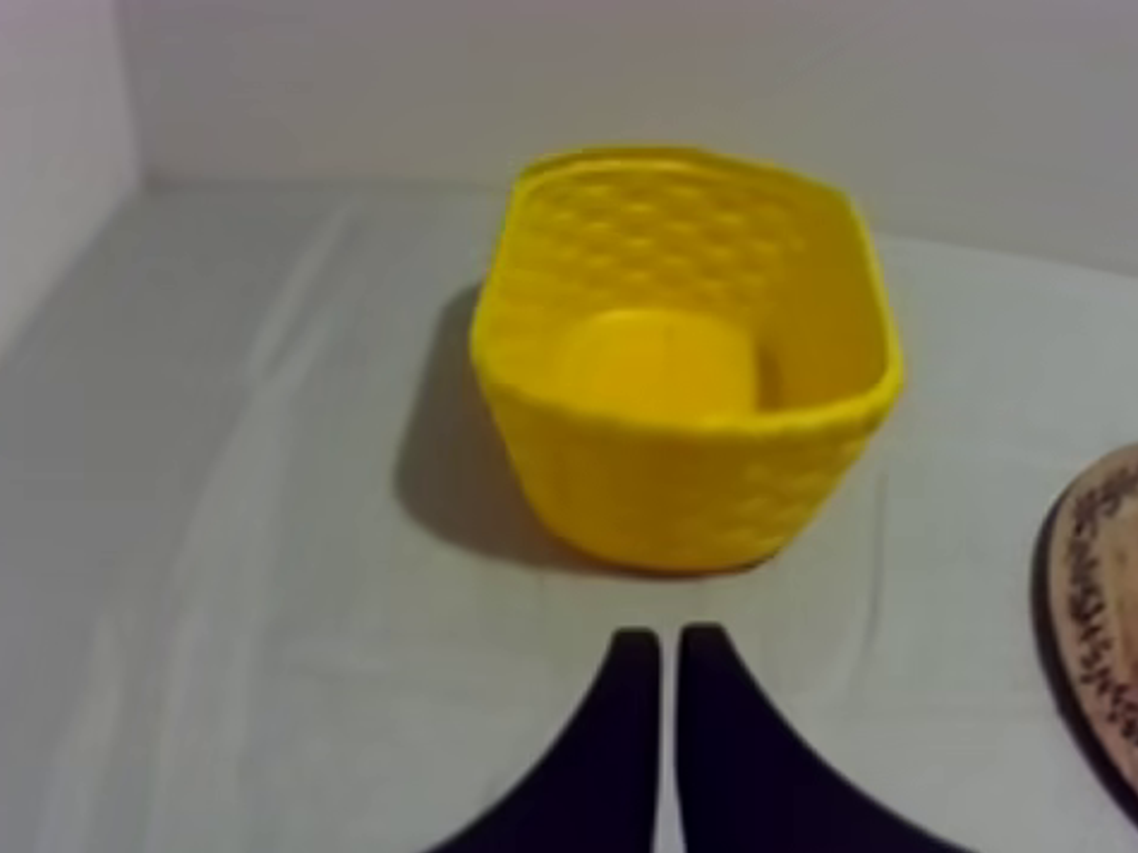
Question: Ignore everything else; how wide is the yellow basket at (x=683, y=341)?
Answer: Roughly 18.5 centimetres.

